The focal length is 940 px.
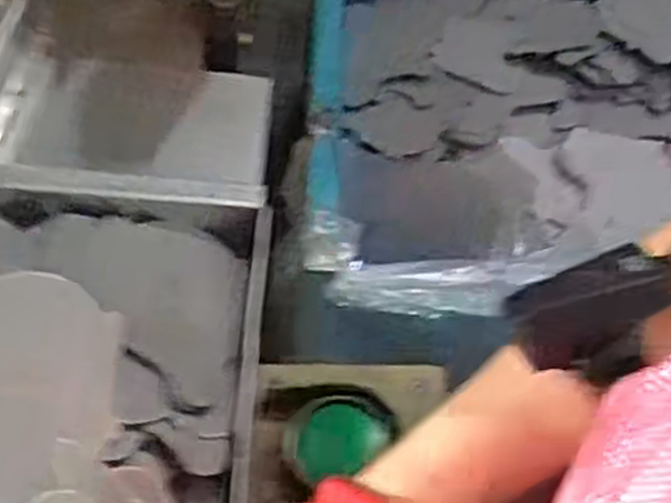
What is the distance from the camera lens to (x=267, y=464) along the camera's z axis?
66.7 centimetres

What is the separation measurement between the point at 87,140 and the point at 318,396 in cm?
27.4

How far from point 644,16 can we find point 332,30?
0.458 metres

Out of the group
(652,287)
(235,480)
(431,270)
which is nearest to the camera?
(652,287)

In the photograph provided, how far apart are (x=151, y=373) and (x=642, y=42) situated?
3.505 feet

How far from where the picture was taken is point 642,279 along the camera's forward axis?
414 mm

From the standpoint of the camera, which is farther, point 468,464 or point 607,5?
point 607,5

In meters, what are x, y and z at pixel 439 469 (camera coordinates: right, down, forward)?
(0.047, 0.099, 0.425)

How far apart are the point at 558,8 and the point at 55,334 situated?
111.8 cm

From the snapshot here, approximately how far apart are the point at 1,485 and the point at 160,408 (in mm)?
98

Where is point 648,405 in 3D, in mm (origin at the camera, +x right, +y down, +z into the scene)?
(99, 49, 302)

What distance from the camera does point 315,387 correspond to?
26.22 inches

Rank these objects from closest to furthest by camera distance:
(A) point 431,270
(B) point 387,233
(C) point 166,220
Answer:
(C) point 166,220, (A) point 431,270, (B) point 387,233

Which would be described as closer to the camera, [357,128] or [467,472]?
[467,472]

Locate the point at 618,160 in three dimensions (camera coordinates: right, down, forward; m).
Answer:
(0.386, -0.123, 1.328)

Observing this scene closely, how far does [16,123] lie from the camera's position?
72.1 cm

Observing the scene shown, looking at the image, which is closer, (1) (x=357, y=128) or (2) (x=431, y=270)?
(2) (x=431, y=270)

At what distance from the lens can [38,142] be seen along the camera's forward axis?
0.727 m

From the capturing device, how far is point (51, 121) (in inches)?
28.58

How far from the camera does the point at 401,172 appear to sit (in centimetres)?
128.8

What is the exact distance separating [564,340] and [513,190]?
91.2 centimetres

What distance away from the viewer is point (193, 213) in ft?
2.018

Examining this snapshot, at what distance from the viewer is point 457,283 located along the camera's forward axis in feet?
3.577
